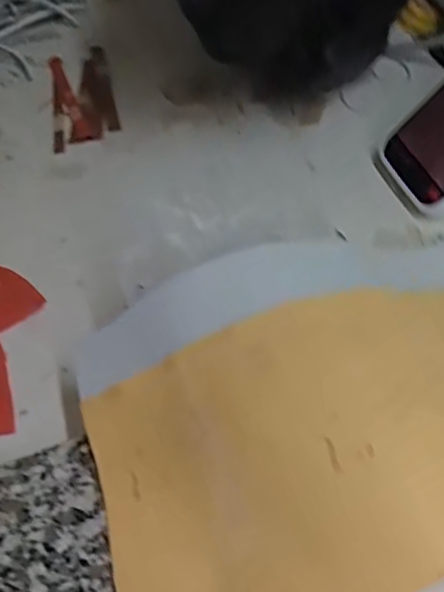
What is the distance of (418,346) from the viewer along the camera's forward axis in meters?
0.313

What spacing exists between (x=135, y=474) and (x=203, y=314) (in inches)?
4.38

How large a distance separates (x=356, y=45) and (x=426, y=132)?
0.117m

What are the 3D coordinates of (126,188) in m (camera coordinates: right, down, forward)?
(-0.086, -0.089, 0.582)

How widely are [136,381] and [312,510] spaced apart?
11.1 cm

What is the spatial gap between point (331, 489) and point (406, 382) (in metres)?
0.070

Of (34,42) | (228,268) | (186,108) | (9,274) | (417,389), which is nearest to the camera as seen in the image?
(417,389)

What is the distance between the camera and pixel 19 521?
0.951 ft

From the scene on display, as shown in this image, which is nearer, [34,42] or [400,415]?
[400,415]

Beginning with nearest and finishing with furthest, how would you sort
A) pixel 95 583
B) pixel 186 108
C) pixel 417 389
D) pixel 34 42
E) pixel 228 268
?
pixel 95 583 < pixel 417 389 < pixel 228 268 < pixel 186 108 < pixel 34 42

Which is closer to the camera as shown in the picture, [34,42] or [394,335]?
[394,335]

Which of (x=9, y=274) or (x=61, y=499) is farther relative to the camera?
(x=9, y=274)

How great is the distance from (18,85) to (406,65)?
358 mm

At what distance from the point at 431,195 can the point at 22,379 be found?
11.55 inches

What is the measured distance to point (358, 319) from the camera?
0.299 meters

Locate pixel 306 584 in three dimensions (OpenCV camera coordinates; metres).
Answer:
(0.037, 0.124, 0.237)

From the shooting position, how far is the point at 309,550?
0.246 m

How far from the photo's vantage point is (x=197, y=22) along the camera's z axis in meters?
0.478

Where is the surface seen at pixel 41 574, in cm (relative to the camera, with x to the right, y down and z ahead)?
(-8.8, 13.4, 26.9)

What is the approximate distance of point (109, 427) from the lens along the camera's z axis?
0.990 ft

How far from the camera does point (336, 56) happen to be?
496mm

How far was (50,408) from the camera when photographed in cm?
36.9

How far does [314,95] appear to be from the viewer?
51.5cm
